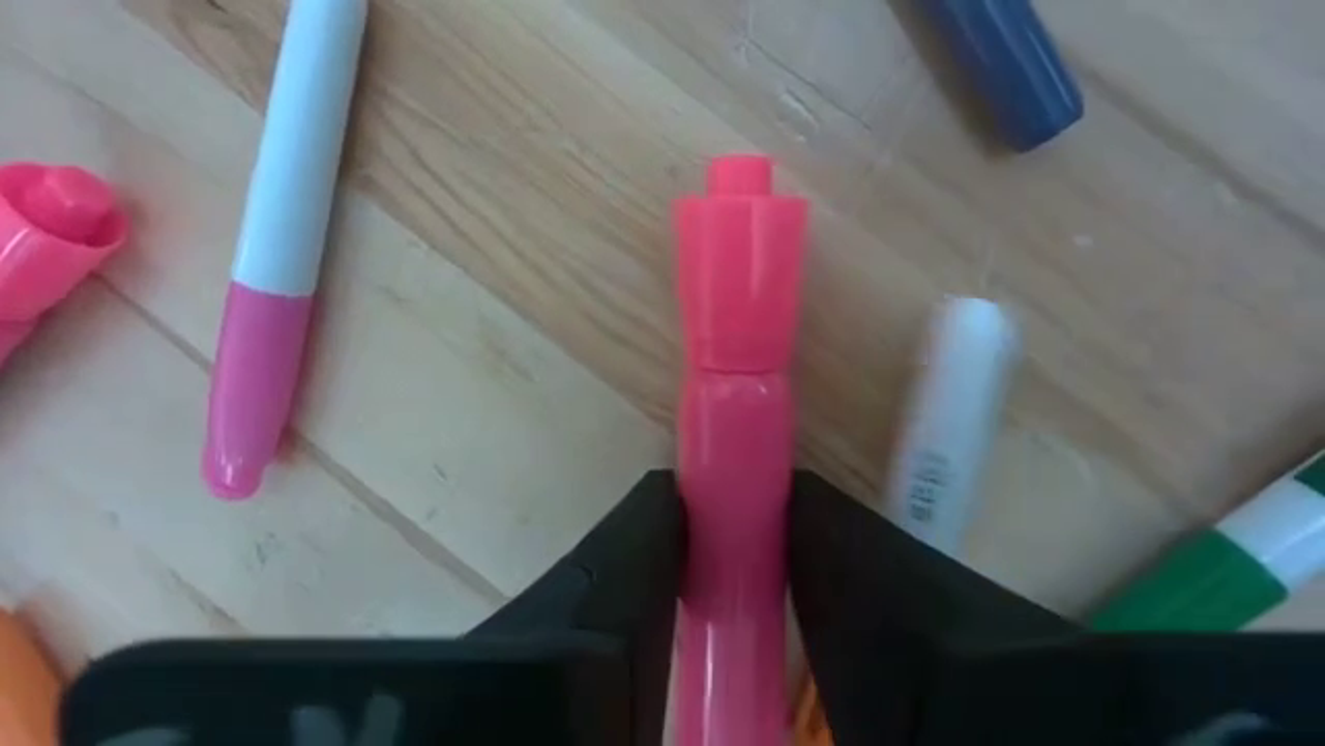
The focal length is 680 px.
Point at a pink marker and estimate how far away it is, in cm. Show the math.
Position in the image: (729, 355)
Edges: (678, 449), (794, 450)
Apparent size = sqrt((794 - 678)**2 + (450 - 449)**2) = 116 px
Physical size ~ 1.6 cm
Depth = focal length * physical size / apparent size = 680 * 1.6 / 116 = 9.4 cm
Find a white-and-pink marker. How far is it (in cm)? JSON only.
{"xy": [280, 247], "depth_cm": 10.2}
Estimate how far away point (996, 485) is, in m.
0.100
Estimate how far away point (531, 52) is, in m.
0.098
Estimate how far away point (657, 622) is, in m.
0.075
